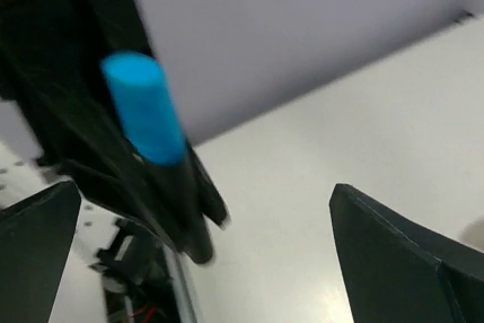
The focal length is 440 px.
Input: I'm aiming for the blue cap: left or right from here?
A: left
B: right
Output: A
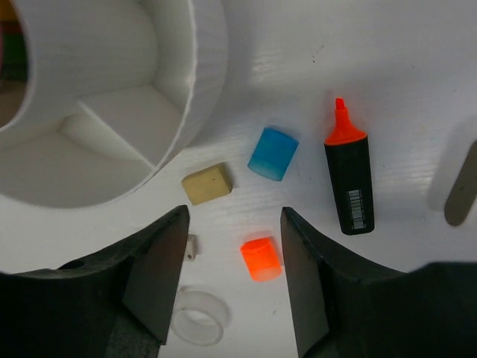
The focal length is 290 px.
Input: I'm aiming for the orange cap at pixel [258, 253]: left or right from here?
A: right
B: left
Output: A
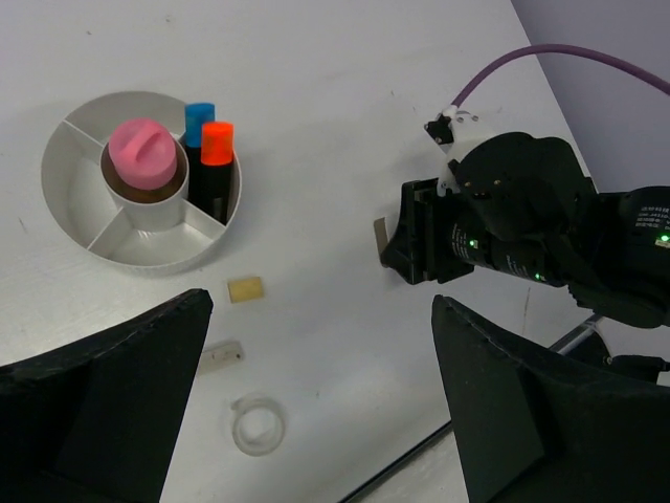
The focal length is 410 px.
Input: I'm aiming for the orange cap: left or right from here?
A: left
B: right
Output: A
